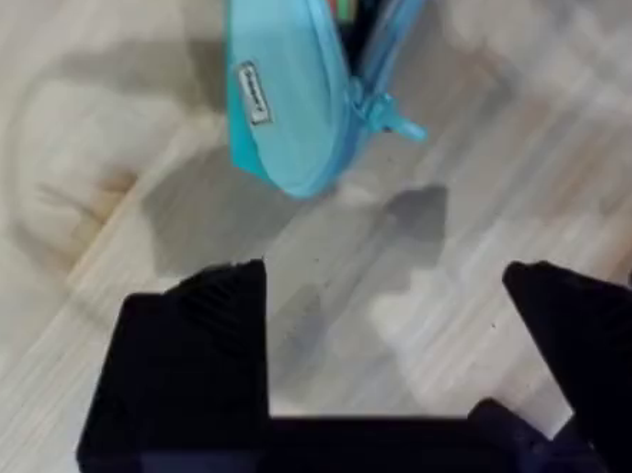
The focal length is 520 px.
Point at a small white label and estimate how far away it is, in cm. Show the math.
Position in the image: (249, 80)
Opposite edges: (244, 64), (261, 123)
Apparent size = √((261 - 244)² + (123 - 64)²) = 61 px
Actual size ≈ 3.2 cm
Depth = focal length × actual size / apparent size = 520 × 3.2 / 61 = 27.3 cm
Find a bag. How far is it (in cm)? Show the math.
Position in the image: (309, 107)
Opposite edges: (329, 5), (329, 185)
Apparent size = 185 - 5 = 180 px
Actual size ≈ 8.7 cm
Depth = focal length × actual size / apparent size = 520 × 8.7 / 180 = 25.1 cm
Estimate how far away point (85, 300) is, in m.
0.329
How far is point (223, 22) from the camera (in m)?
0.308
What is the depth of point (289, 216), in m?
0.335
